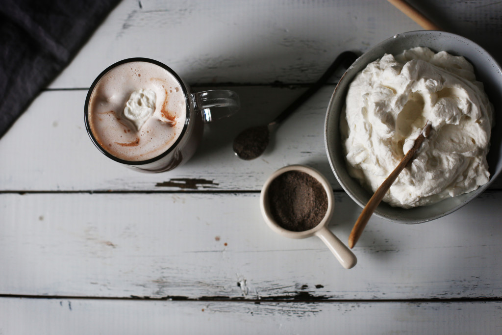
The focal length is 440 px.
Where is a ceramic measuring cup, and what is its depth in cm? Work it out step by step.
Position in the image: (317, 229)
Opposite edges: (270, 175), (354, 265)
Apparent size = √((354 - 270)² + (265 - 175)²) = 123 px
Real size ≈ 10.4 cm
Depth = focal length × real size / apparent size = 440 × 10.4 / 123 = 37.2 cm
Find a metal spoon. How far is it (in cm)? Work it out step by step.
Position in the image: (263, 133)
Opposite edges: (237, 155), (353, 52)
Apparent size = √((353 - 237)² + (155 - 52)²) = 155 px
Real size ≈ 13.9 cm
Depth = focal length × real size / apparent size = 440 × 13.9 / 155 = 39.5 cm
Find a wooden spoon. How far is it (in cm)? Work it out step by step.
Position in the image: (385, 188)
Opposite edges: (348, 245), (430, 122)
Apparent size = √((430 - 348)² + (245 - 122)²) = 148 px
Real size ≈ 10.5 cm
Depth = focal length × real size / apparent size = 440 × 10.5 / 148 = 31.2 cm
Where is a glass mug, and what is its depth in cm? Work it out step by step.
Position in the image: (161, 116)
Opposite edges: (84, 112), (236, 110)
Apparent size = √((236 - 84)² + (112 - 110)²) = 152 px
Real size ≈ 12.1 cm
Depth = focal length × real size / apparent size = 440 × 12.1 / 152 = 35.0 cm
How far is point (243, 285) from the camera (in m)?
0.399
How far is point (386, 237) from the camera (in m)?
0.395
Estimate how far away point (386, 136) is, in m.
0.318
